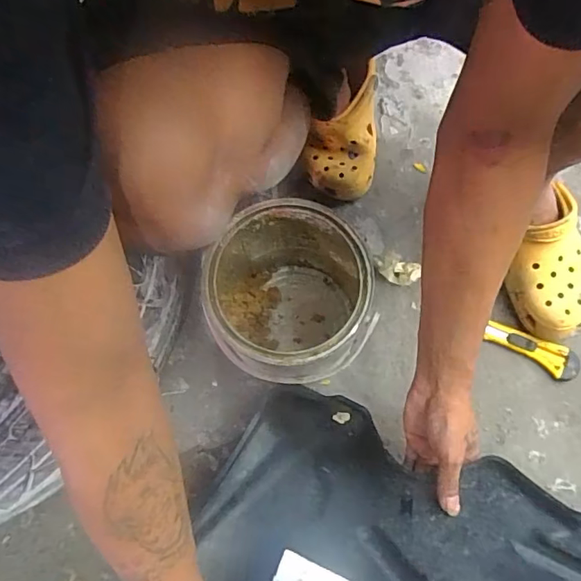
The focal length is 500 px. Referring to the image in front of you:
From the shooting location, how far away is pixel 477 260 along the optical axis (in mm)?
420

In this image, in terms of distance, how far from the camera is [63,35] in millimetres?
219

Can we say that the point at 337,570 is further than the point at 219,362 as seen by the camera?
No

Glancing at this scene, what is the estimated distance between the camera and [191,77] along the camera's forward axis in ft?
0.882

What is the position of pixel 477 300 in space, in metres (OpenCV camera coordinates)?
(0.165, 0.009, 0.437)

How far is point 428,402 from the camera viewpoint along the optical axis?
49.9cm

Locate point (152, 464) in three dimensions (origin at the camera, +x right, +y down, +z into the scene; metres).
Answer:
(-0.086, 0.108, 0.308)

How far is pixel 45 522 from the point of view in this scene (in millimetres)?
594

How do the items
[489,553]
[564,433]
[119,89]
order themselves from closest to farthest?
1. [119,89]
2. [489,553]
3. [564,433]

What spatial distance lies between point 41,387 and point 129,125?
142 millimetres

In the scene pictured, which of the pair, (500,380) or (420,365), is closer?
(420,365)

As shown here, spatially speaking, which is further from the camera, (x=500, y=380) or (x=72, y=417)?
(x=500, y=380)

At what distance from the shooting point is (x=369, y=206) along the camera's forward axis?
27.72 inches

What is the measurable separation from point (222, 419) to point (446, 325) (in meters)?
0.311

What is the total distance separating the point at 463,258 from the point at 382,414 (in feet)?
0.890

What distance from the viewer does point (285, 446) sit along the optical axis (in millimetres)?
584

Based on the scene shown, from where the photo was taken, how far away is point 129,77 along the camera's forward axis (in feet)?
0.824

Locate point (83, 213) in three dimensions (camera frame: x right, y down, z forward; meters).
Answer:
(-0.095, -0.036, 0.228)

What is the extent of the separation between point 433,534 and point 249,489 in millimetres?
197

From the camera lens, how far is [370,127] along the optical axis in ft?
2.269

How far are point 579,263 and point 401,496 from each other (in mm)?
360

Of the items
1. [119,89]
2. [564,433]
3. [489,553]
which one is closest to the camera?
[119,89]

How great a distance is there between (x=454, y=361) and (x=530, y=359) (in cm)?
21.5
